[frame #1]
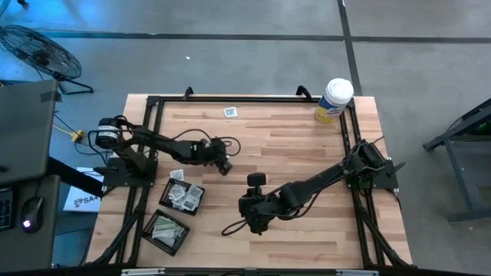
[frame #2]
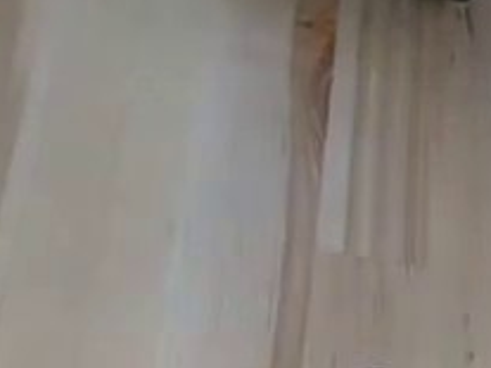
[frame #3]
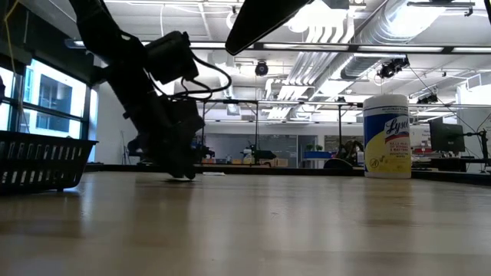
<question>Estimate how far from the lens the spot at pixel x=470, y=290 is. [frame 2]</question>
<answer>approximately 25.7 cm</answer>
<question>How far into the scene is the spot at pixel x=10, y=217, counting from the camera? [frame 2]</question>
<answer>approximately 24.5 cm</answer>
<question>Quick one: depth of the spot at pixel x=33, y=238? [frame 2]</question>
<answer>approximately 24.4 cm</answer>
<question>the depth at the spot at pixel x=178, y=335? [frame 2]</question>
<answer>approximately 23.9 cm</answer>
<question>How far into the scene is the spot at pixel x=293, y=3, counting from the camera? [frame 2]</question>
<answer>approximately 28.6 cm</answer>
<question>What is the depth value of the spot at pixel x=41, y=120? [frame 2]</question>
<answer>approximately 25.7 cm</answer>
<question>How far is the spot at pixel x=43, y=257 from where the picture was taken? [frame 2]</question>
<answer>approximately 24.2 cm</answer>
